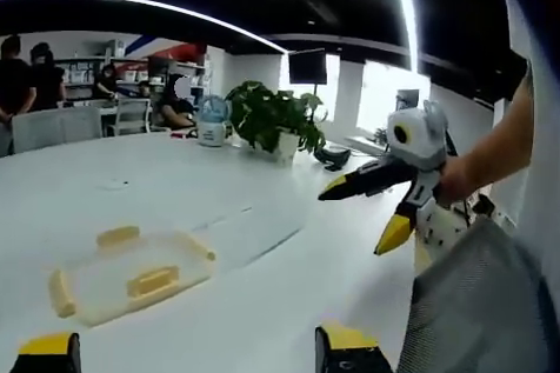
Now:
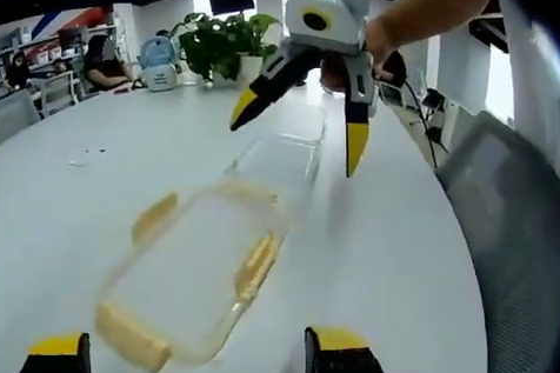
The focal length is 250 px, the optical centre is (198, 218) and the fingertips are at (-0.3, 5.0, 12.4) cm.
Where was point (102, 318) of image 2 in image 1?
[54, 281]
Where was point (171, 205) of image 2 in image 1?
[134, 234]
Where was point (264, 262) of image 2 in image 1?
[159, 287]
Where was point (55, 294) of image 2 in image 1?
[39, 261]
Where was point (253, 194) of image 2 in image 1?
[195, 247]
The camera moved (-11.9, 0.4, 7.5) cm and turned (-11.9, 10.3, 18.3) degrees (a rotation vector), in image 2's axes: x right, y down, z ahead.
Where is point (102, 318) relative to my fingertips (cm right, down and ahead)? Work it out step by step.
Same point in image 1: (54, 281)
Lens distortion: too large to triangulate
Depth by eye ≈ 16.0 cm
Right of the camera ≈ -6.9 cm
Down from the camera ≈ 7.2 cm
From the fingertips = (right, down, depth) − fingertips = (-6.9, 7.2, 16.0) − (-0.3, 5.0, 12.4) = (-6.6, 2.2, 3.6) cm
Would closing now pinch that exact spot? no
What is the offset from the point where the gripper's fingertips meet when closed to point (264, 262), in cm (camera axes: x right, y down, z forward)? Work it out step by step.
Same point in image 1: (159, 287)
Lens distortion: small
Corrected for the turn = (159, 287) rotated by (11.9, -10.3, -18.3) degrees = (130, 251)
Disparity in x = 130 − 264 = -134 px
Pixels from centre = 130 − 198 = -68 px
Depth = (focal length × move right − pixels from centre × move ahead) / disparity = (250 × (-11.9) − (-68) × 7.5) / (-134) = (-2975 − (-510)) / (-134) = -2465 / (-134) = 18.4 cm
Right of the camera ≈ 5.0 cm
Down from the camera ≈ 3.4 cm
From the fingertips = (right, down, depth) − fingertips = (5.0, 3.4, 18.4) − (-0.3, 5.0, 12.4) = (5.3, -1.6, 6.0) cm
Would closing now pinch that exact spot? no
